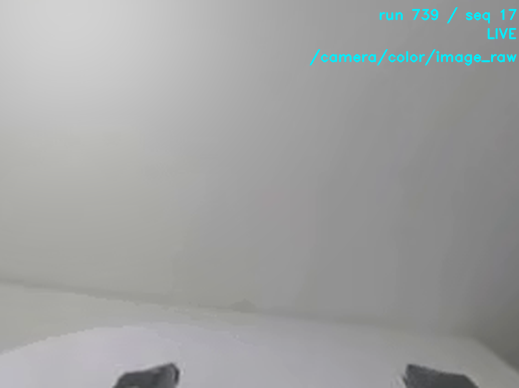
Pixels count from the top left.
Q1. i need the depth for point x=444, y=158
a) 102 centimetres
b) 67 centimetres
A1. b

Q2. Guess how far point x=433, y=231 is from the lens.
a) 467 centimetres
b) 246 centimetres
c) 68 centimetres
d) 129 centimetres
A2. c

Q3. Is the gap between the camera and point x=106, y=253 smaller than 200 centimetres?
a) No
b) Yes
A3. b

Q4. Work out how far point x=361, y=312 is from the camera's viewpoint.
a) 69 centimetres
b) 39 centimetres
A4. a

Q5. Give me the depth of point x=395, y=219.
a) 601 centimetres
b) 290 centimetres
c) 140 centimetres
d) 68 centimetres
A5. d

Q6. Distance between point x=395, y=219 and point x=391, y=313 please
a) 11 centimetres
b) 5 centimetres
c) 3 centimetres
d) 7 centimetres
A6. a

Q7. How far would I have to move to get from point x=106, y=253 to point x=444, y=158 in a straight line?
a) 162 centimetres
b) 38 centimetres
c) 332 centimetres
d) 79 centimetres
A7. b

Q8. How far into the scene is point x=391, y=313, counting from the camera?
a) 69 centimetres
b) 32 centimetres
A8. a

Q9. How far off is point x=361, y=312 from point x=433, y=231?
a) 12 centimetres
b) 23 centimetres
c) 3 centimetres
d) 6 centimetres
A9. a

